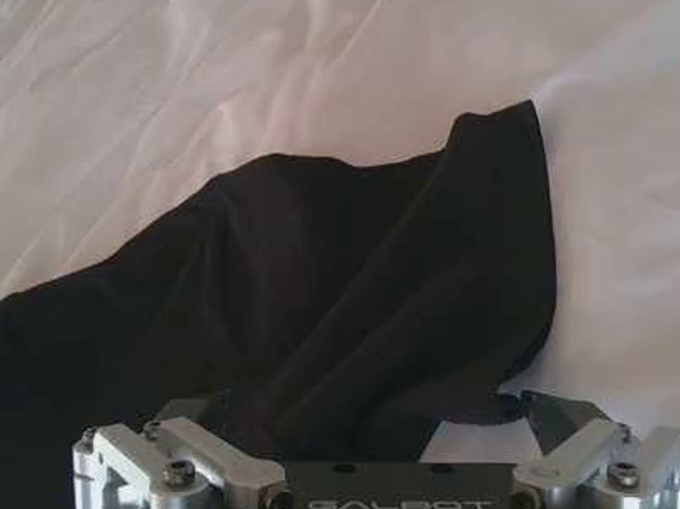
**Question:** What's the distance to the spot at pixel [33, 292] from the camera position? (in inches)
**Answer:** The depth is 15.8 inches.

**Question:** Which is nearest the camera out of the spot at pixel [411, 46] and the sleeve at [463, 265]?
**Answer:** It looks like the sleeve at [463, 265] is nearer.

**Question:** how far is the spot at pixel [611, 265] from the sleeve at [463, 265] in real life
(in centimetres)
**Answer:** My estimate is 5.8 centimetres.

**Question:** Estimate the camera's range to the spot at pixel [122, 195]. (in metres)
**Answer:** 0.470 metres, roughly.

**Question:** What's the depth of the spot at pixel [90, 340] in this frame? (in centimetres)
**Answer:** Approximately 36.2 centimetres.

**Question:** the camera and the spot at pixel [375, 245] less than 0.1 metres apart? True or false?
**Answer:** False.

